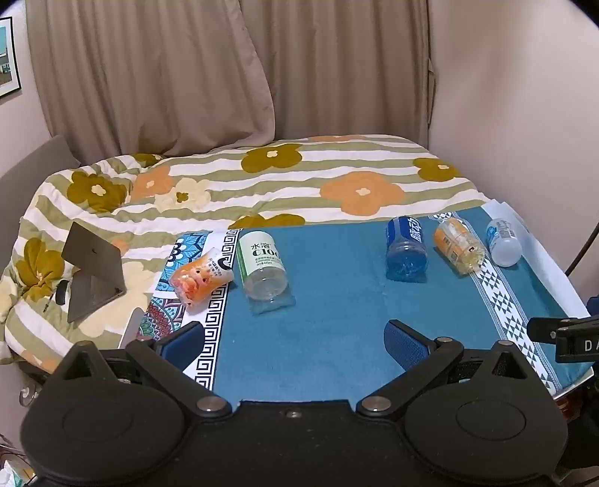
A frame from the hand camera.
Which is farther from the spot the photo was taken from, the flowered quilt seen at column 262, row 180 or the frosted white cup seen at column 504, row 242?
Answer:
The flowered quilt
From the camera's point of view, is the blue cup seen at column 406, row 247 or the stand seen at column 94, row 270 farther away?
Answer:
The stand
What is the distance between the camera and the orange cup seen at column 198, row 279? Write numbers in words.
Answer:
Three hundred seventy-three millimetres
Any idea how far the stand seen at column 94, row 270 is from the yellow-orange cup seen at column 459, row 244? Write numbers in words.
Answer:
Eight hundred thirty-eight millimetres
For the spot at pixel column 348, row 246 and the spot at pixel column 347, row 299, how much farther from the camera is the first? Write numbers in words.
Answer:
Eighty millimetres
